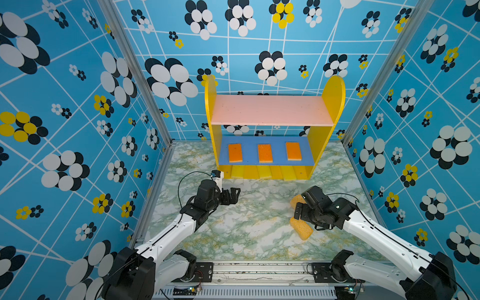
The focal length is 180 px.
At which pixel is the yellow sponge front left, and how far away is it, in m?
(237, 171), 1.046 m
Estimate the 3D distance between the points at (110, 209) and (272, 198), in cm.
72.9
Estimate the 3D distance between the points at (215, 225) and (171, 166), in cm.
47.1
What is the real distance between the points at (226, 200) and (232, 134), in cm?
59.1
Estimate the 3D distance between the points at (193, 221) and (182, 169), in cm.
56.7
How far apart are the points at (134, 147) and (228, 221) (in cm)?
58.8
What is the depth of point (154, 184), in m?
1.087
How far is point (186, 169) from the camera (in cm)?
109.1
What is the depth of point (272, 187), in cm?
101.8
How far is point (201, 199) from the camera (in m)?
0.647
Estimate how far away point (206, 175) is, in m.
1.062
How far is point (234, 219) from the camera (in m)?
0.901
